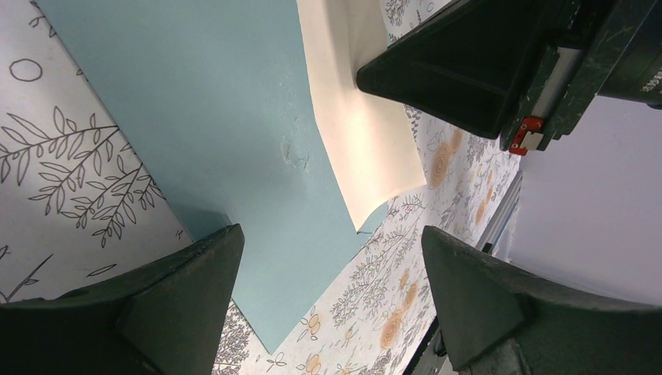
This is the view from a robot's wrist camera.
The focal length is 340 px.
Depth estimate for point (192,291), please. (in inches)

3.9 inches.

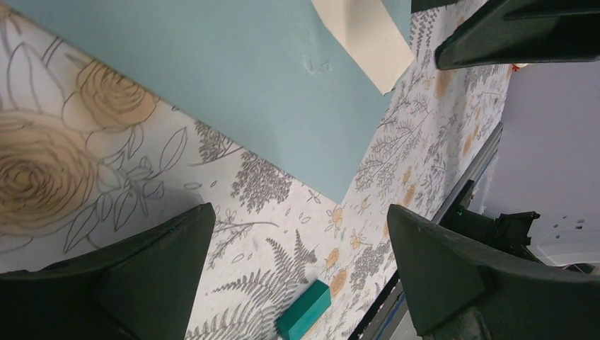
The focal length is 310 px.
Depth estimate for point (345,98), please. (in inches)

8.3 inches.

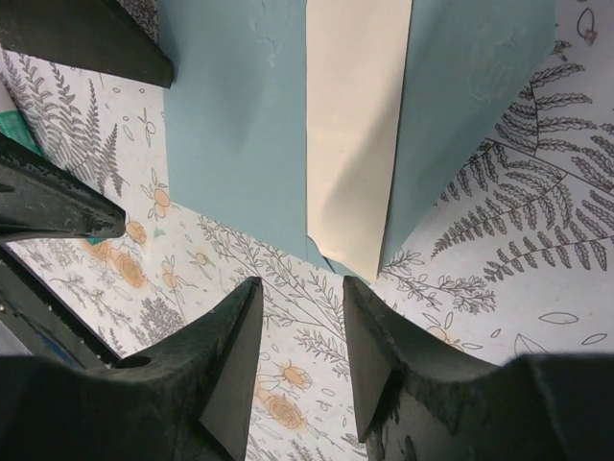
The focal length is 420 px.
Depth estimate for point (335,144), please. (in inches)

6.8 inches.

